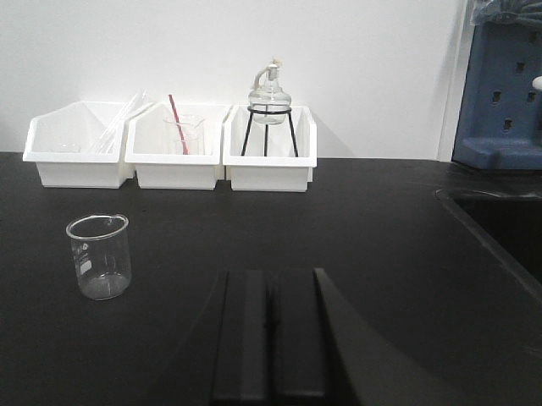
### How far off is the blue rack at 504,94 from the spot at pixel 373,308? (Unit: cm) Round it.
64

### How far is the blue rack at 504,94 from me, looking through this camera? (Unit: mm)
844

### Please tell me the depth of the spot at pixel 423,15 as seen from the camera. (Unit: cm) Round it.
81

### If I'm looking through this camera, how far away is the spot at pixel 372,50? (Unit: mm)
838

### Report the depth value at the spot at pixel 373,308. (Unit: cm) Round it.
42

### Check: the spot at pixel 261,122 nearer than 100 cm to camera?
Yes.

